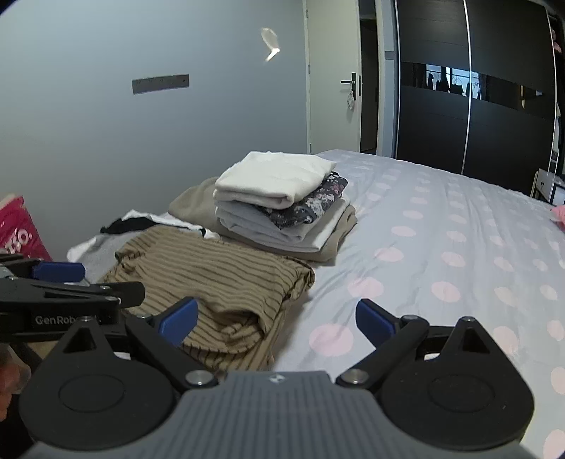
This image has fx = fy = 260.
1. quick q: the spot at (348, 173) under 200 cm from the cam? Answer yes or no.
yes
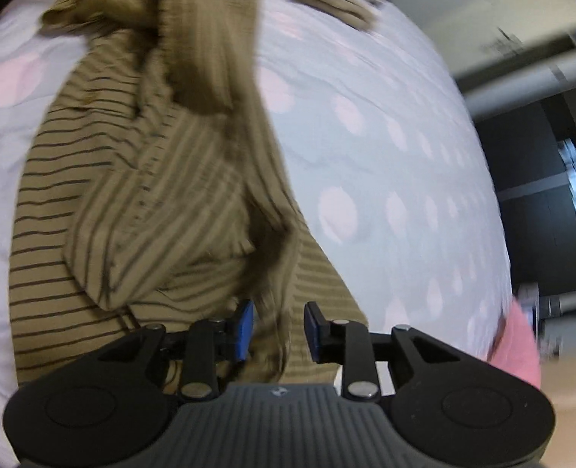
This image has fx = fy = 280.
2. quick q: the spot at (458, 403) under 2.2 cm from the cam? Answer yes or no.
no
